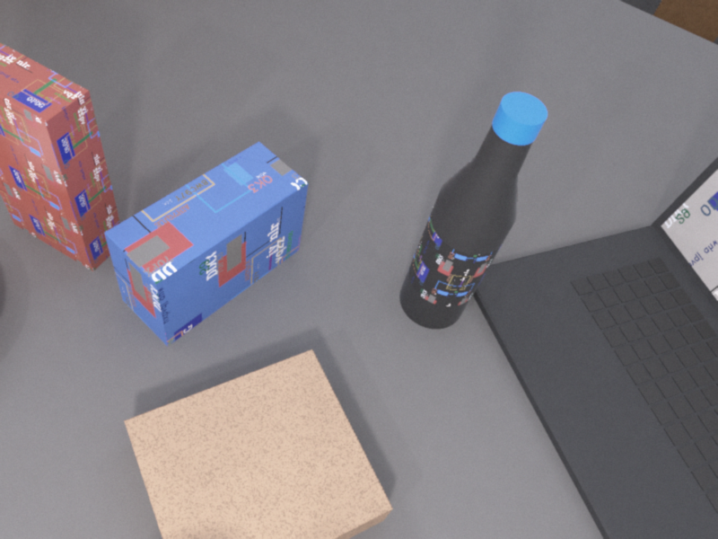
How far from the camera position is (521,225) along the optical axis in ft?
2.153

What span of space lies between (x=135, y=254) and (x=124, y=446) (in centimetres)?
14.3

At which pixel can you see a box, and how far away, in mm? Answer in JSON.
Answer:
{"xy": [53, 161], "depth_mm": 438}

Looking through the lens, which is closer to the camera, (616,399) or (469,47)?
(616,399)

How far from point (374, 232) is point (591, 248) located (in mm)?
218

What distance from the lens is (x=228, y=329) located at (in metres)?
0.536

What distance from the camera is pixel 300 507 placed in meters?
0.429

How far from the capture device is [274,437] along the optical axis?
0.453m

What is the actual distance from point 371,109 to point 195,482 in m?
0.453

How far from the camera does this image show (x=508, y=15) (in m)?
0.870

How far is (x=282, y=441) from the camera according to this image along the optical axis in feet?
1.483

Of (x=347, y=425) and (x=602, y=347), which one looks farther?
(x=602, y=347)

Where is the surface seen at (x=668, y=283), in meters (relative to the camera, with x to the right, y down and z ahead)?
(0.304, 0.014, 0.626)

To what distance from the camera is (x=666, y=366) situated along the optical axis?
570 millimetres

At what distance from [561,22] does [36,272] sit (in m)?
0.737

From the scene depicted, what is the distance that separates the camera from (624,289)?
0.612 meters

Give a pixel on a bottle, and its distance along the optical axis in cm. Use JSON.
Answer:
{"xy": [471, 217], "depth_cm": 44.9}

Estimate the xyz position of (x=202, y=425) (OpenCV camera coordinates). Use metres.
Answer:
(-0.111, 0.110, 0.450)

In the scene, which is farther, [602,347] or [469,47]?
[469,47]
